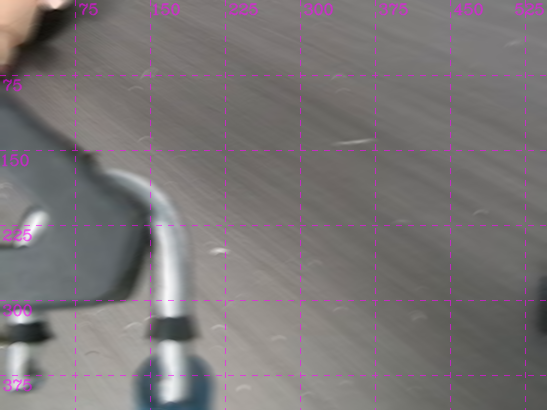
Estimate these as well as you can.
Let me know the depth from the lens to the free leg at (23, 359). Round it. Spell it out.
seven centimetres
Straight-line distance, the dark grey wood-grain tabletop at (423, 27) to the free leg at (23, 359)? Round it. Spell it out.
thirty-six centimetres
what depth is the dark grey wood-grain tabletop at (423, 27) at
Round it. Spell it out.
thirty-six centimetres
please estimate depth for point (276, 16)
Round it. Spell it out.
thirty-nine centimetres
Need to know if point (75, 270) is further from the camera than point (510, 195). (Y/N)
N
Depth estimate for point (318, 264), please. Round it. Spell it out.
twenty-nine centimetres
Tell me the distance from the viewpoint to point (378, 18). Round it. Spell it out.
thirty-seven centimetres
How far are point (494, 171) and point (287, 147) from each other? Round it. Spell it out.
thirteen centimetres
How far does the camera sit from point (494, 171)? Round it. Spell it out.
thirty centimetres
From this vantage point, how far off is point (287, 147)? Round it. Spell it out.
thirty-three centimetres
